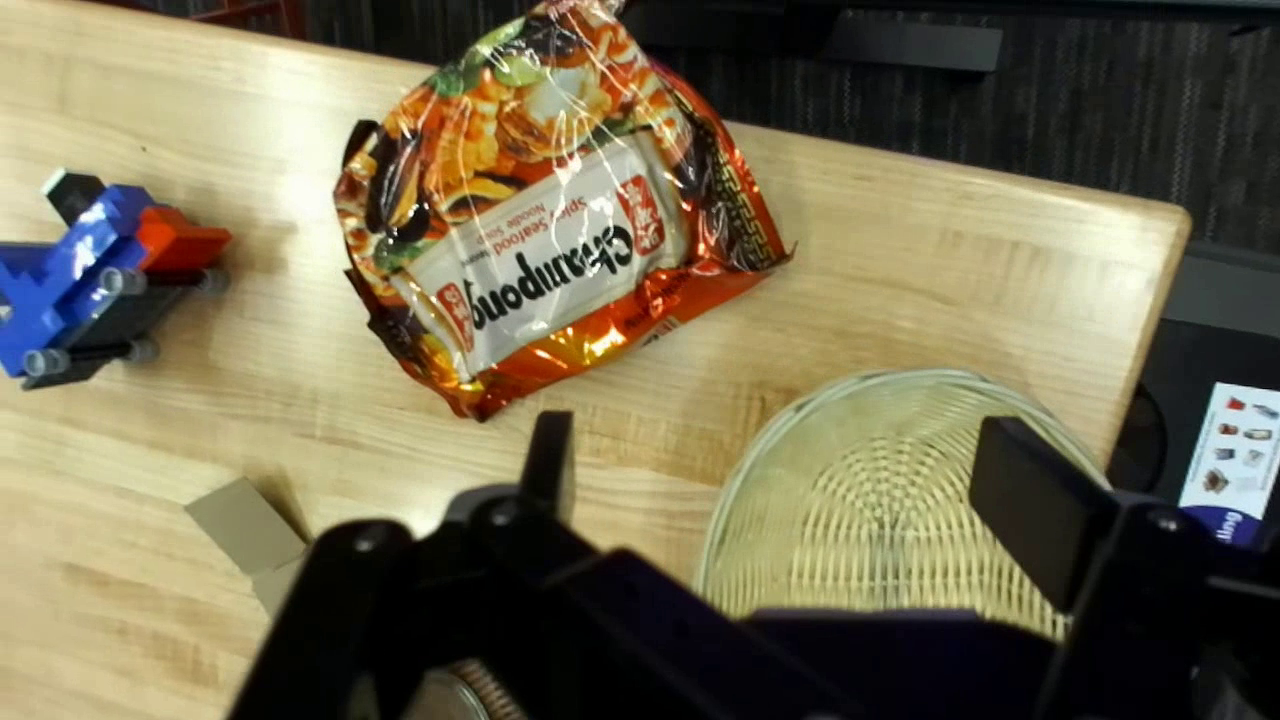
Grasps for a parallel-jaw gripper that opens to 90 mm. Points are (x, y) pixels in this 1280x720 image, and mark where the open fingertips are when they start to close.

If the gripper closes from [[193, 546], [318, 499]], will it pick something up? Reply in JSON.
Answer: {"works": true}

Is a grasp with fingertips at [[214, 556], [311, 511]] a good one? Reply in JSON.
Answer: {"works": true}

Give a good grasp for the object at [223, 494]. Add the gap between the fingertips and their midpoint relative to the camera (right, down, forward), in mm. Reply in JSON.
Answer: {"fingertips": [[213, 548], [300, 502]], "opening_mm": 60, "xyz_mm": [-196, 84, 374]}

